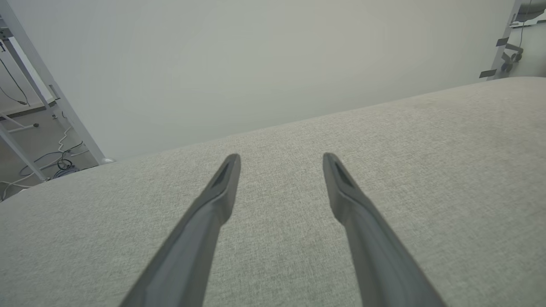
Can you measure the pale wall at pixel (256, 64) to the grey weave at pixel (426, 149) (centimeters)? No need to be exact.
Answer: 40 centimeters
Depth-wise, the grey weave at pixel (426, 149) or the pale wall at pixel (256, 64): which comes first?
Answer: The grey weave
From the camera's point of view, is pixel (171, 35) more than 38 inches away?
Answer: Nope
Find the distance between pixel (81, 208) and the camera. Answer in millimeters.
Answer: 227 millimeters
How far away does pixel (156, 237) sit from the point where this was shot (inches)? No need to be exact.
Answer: 7 inches
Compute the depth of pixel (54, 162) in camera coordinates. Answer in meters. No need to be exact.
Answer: 1.12 meters
